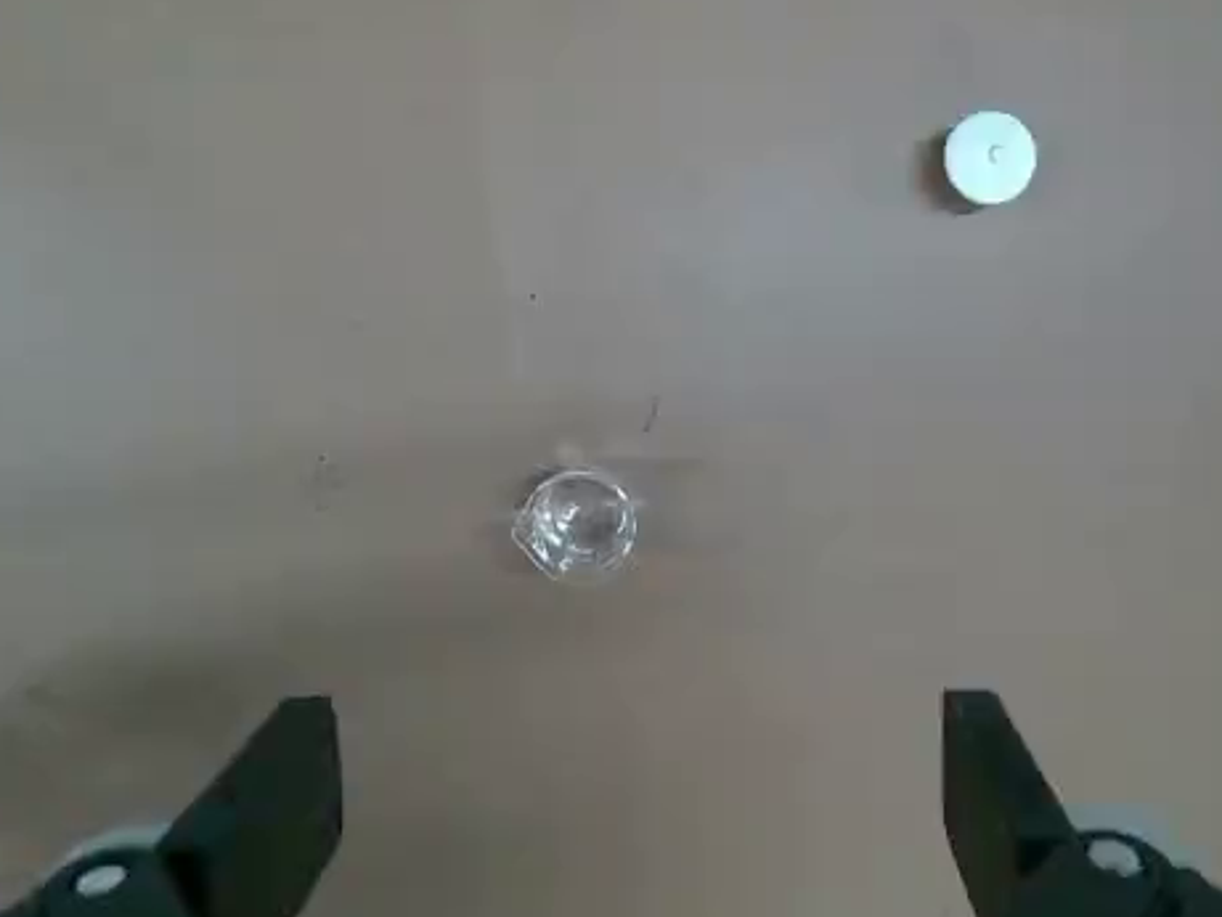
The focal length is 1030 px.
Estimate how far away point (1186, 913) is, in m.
0.093
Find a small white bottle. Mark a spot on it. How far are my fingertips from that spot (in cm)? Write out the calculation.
Where the fingertips would meet: pixel (649, 700), depth ~ 15.6 cm
Small white bottle: pixel (992, 160), depth ~ 57.7 cm
Ahead = object depth - fingertip depth = 57.7 - 15.6 = 42.1 cm
Right of the fingertips ~ 17.0 cm
Down from the fingertips ~ -15.6 cm
Distance = sqrt(ahead**2 + right**2 + down**2) = sqrt(42.1**2 + 17.0**2 + (-15.6)**2) = 48.0 cm
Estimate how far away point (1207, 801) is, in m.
0.613
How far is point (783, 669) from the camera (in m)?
0.607
